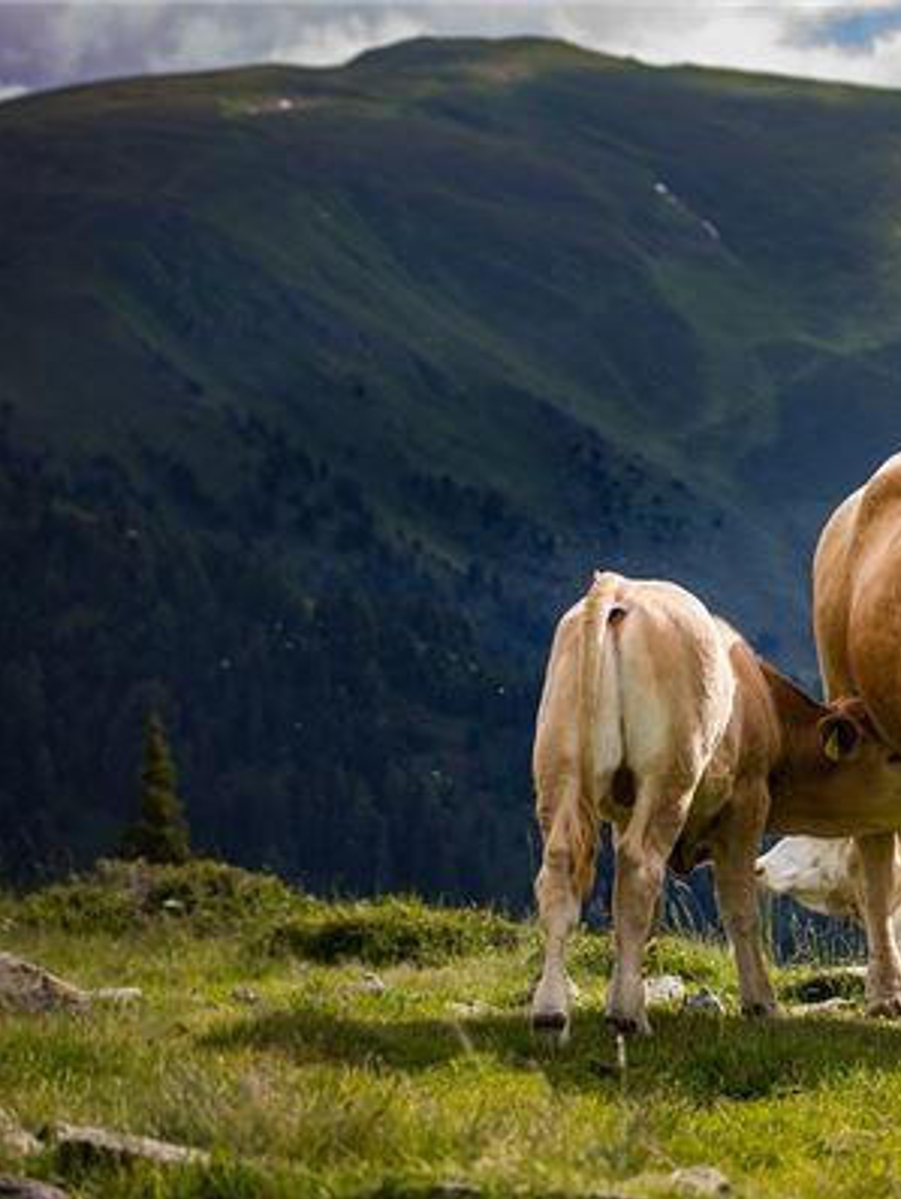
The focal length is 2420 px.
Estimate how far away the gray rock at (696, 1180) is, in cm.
914.1
